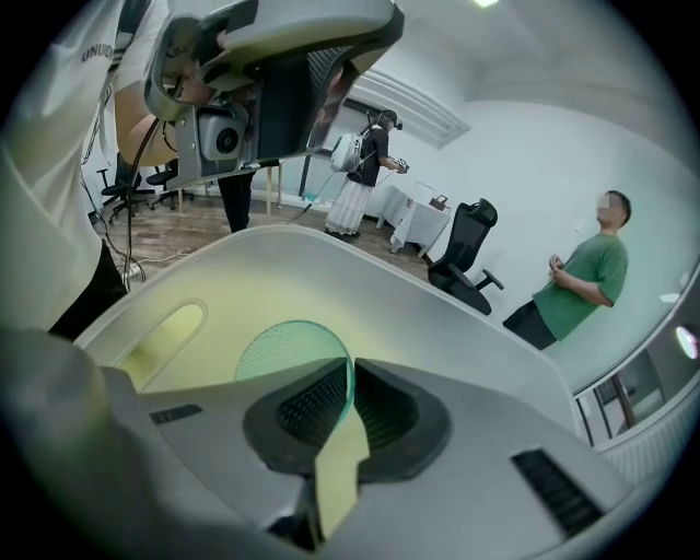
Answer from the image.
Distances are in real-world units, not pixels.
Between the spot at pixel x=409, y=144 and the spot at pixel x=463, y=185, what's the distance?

1.04 m

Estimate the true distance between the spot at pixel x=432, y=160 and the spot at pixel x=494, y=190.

1.32 m

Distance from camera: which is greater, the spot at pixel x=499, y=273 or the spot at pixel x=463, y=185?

the spot at pixel x=463, y=185

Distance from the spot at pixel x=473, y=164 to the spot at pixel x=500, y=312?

1.76 m

